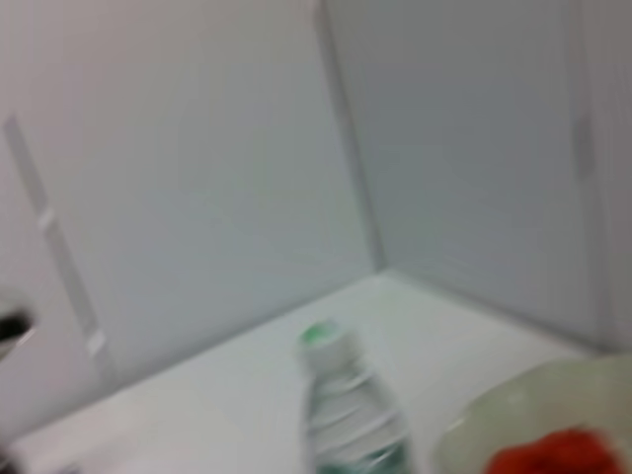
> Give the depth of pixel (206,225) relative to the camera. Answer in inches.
31.7 inches
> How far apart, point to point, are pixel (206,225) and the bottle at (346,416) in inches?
20.2 inches
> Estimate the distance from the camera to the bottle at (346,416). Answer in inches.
13.2 inches
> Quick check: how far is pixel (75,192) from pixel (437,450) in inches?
21.2 inches
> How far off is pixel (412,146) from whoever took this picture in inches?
27.9 inches
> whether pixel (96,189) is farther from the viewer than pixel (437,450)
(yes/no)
yes
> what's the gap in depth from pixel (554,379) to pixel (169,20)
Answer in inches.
11.5 inches
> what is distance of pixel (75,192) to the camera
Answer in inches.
28.9 inches
